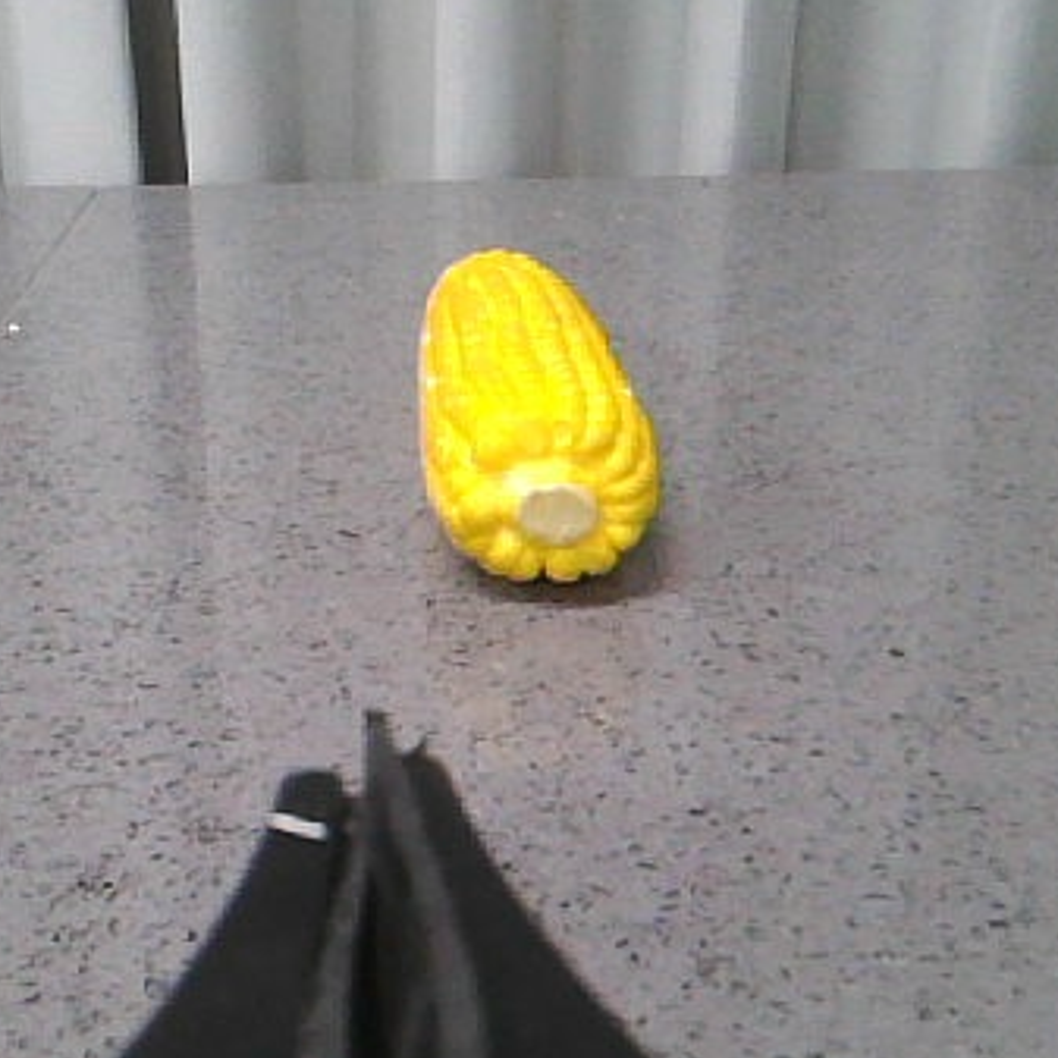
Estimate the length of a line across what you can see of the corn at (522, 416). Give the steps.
Actual span ≈ 5.0 cm
Opposite edges: (422, 423), (645, 408)
Span in pixels = √((645 − 422)² + (423 − 408)²) = 224 px
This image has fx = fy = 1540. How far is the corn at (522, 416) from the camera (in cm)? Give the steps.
Distance = focal length × actual span / span in pixels = 1540 × 5.0 / 224 = 34.4 cm
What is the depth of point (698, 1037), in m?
0.224
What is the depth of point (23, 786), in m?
0.285
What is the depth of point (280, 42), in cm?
68.3
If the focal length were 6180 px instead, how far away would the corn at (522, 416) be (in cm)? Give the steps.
Distance = focal length × actual span / span in pixels = 6180 × 5.0 / 224 = 137.9 cm
